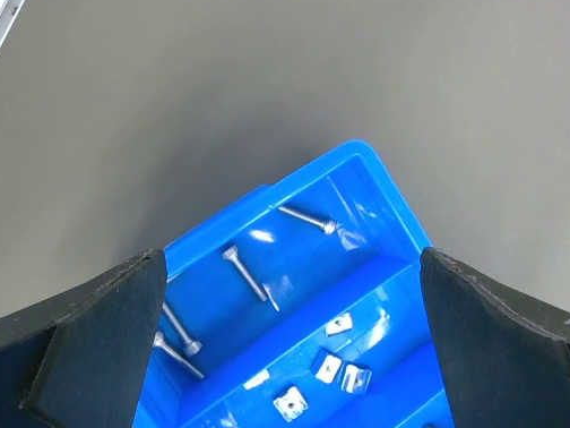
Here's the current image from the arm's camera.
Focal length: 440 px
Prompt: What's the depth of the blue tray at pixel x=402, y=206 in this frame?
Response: 26.4 cm

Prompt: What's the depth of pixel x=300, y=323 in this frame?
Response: 30.8 cm

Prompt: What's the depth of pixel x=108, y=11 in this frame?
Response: 31.7 cm

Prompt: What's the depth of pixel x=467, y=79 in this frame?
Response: 36.2 cm

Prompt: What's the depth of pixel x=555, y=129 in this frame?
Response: 37.6 cm

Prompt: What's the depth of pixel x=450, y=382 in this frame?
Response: 12.0 cm

